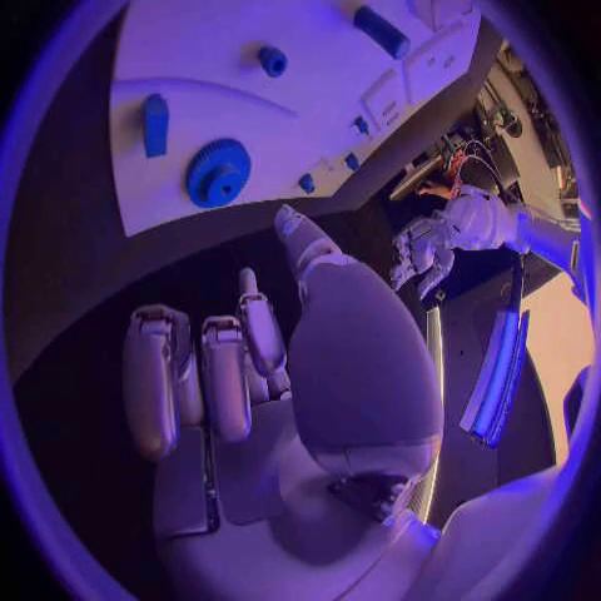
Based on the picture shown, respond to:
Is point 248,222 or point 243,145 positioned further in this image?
point 248,222

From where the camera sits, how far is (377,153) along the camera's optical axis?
292mm

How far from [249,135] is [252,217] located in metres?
0.139

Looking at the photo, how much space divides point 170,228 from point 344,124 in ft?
0.762

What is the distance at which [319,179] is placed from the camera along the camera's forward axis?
0.270 meters

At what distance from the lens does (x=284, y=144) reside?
0.495 feet

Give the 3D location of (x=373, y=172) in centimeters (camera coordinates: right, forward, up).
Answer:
(21.5, 38.8, 28.4)

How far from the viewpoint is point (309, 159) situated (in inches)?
7.89

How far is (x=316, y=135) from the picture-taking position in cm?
16.2

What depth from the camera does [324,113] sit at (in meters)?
0.135

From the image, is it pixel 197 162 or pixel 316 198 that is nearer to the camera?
pixel 197 162

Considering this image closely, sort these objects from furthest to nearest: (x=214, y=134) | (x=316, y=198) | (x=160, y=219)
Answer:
1. (x=316, y=198)
2. (x=160, y=219)
3. (x=214, y=134)

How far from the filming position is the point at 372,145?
0.251 metres

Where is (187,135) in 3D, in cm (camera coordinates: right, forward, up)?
(-7.3, 8.0, 8.9)

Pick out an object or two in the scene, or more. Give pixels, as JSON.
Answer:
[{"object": "block", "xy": [157, 124]}]

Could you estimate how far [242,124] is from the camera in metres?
0.101

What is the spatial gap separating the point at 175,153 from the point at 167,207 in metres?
0.049

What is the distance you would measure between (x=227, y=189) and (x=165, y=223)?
0.078 metres
